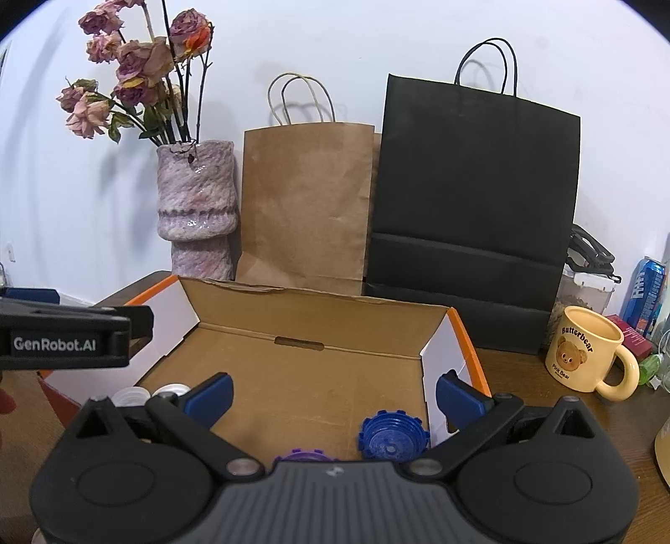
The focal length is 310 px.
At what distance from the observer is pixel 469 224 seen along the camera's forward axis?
0.333m

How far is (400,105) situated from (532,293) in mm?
281

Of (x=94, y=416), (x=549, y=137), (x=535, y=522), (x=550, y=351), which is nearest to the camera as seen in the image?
(x=535, y=522)

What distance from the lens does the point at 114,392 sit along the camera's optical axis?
8.90 inches

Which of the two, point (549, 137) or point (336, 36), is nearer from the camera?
point (549, 137)

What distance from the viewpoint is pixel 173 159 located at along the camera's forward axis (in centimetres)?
36.2

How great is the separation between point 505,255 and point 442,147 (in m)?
0.147

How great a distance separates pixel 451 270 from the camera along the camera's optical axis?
358 mm

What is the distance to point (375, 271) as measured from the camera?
0.380 m

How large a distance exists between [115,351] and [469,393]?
13.4 centimetres

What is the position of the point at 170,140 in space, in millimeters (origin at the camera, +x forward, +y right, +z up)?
(378, -252, 247)

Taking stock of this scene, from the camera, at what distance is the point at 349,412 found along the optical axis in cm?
26.7

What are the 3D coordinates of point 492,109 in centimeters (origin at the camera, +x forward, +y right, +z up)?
(27.6, 18.1, 22.5)

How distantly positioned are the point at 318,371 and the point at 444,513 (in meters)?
0.282

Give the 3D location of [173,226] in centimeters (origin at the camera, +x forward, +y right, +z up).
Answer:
(40.2, -23.7, 11.2)

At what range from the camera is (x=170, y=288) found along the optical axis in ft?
1.098

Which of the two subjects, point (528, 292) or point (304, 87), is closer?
point (528, 292)

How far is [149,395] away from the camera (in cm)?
23.3

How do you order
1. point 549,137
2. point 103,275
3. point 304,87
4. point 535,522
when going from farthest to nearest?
point 103,275 → point 304,87 → point 549,137 → point 535,522

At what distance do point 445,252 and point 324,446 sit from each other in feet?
0.835

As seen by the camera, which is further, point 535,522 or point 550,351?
point 550,351

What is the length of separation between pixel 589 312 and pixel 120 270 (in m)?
0.941

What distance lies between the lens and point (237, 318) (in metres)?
0.365
